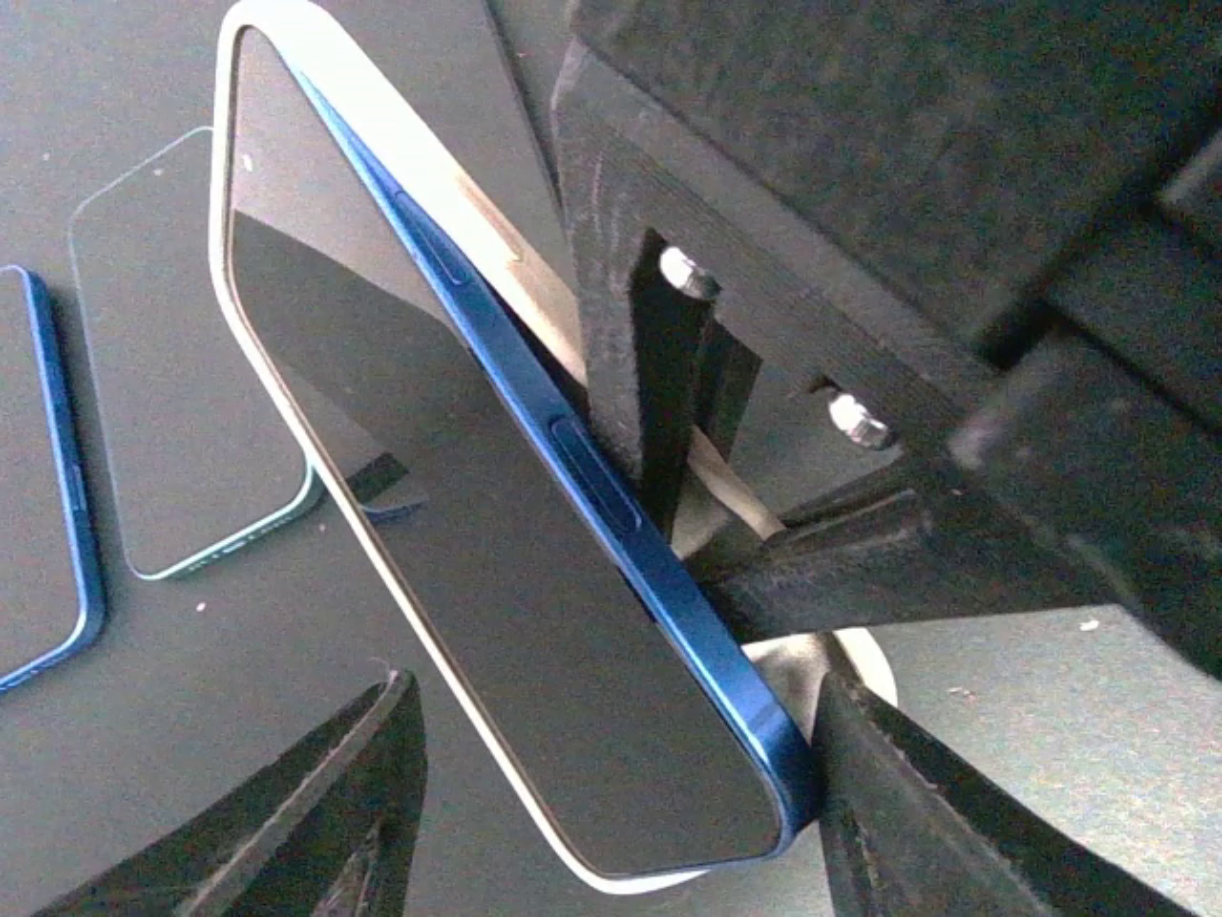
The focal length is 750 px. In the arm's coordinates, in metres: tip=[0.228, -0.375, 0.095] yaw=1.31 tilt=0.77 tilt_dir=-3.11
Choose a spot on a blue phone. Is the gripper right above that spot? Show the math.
Blue phone: at (52, 606)
Where the gripper would land: (640, 719)
Offset right in the image ~ -0.209 m
Offset up in the image ~ 0.026 m
Image right, in the arm's axes = (cos(yaw), sin(yaw)) = (cos(1.31), sin(1.31)) = (0.258, 0.966)
Image up, in the arm's axes = (-sin(yaw), cos(yaw)) = (-0.966, 0.258)
Move = offset right * image right + offset up * image up = -0.209 * (0.258, 0.966) + 0.026 * (-0.966, 0.258) = (-0.079, -0.195) m
New position = tip + move = (0.228, -0.375) + (-0.079, -0.195) = (0.149, -0.570) m
Length of the move = sqrt((-0.079)**2 + (-0.195)**2) = 0.210 m
Lined up (within 0.02 m)? 0.210 >= 0.02, so no
